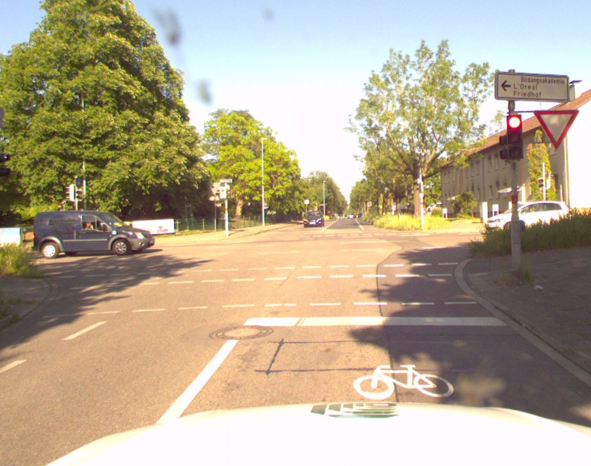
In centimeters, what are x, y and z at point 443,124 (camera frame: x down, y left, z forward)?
(-724, -1011, 3427)

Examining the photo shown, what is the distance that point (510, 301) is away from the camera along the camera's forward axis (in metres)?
7.76

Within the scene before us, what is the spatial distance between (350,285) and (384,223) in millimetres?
29107

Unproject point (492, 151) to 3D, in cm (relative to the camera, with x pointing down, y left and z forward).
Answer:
(-801, -1966, 4976)

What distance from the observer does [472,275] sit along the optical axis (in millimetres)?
10840

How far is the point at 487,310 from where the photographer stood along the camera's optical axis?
7.40 m

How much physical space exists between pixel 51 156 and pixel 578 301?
29275 millimetres

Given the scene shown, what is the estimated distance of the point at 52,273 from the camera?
15.5 m

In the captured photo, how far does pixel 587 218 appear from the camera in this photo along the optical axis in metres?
14.0

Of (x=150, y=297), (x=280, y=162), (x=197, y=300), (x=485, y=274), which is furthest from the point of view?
(x=280, y=162)

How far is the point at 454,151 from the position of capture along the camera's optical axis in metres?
34.0

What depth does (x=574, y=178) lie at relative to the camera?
34569mm

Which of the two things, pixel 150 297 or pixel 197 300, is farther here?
pixel 150 297

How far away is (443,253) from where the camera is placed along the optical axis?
15387mm

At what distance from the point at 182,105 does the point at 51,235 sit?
23882 mm

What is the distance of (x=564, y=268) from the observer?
9.94m

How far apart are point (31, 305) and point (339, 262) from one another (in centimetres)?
723

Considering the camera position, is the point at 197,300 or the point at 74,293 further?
the point at 74,293

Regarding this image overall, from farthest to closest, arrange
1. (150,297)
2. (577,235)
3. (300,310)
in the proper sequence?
(577,235) > (150,297) > (300,310)

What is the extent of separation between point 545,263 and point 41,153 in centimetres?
2734

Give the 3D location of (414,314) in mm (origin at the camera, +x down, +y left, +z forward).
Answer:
(1124, -1704, 7311)

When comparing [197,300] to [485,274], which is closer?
[197,300]

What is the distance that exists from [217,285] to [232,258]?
6074mm
